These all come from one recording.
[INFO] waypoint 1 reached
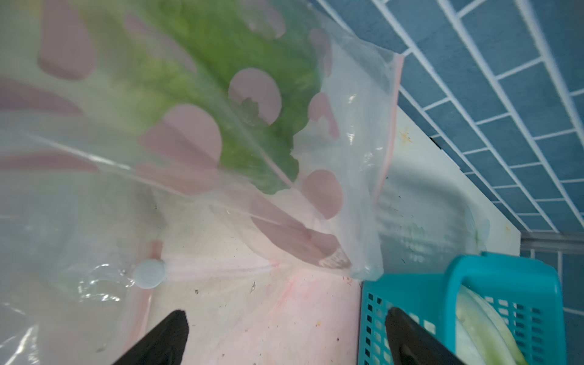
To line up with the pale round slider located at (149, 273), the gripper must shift left.
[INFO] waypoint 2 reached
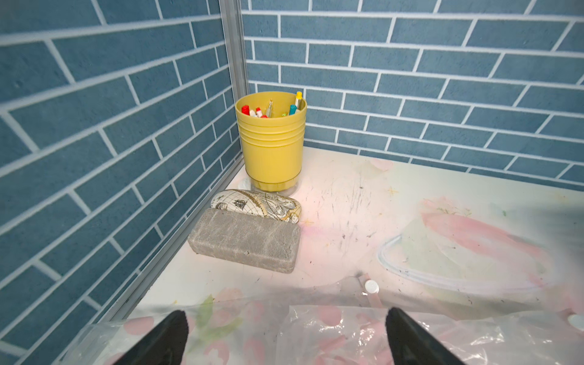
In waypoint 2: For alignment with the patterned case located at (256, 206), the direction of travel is left.
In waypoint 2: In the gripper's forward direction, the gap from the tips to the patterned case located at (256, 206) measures 233 mm.
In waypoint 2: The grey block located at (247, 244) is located 203 mm from the end effector's fingertips.
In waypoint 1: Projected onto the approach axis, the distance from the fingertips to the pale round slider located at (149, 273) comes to 43 mm.
